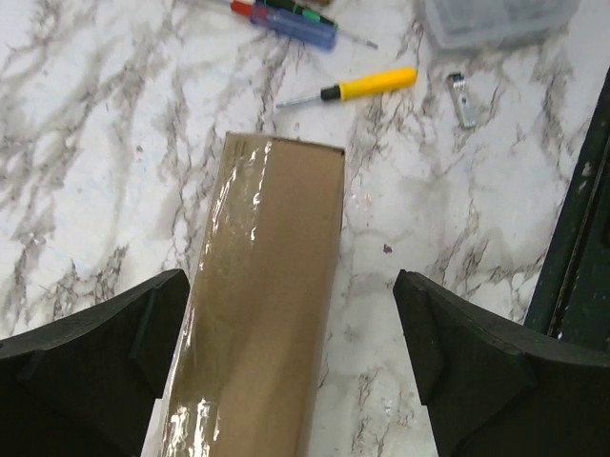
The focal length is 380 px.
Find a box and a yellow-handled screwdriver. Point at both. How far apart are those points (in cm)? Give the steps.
Box: pixel (244, 383), depth ≈ 16.4 cm
Yellow-handled screwdriver: pixel (398, 78), depth ≈ 38.1 cm
Offset across the image ≈ 25.5 cm
Depth offset = 38.1 - 16.4 = 21.7 cm
Straight-line distance = √(offset across the image² + depth offset²) = √(25.5² + 21.7²) = 33.5 cm
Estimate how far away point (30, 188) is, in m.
0.389
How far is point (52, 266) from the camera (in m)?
0.370
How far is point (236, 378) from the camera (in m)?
0.164
